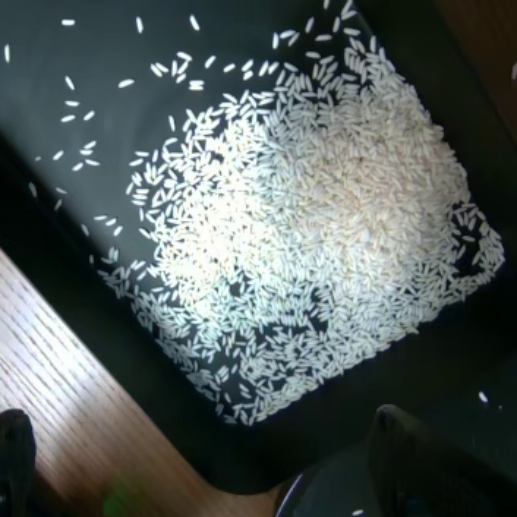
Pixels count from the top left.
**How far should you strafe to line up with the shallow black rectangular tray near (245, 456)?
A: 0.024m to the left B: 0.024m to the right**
B

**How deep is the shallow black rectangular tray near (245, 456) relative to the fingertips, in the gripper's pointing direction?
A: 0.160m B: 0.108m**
B

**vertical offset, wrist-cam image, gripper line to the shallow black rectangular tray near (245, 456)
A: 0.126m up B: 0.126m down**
B

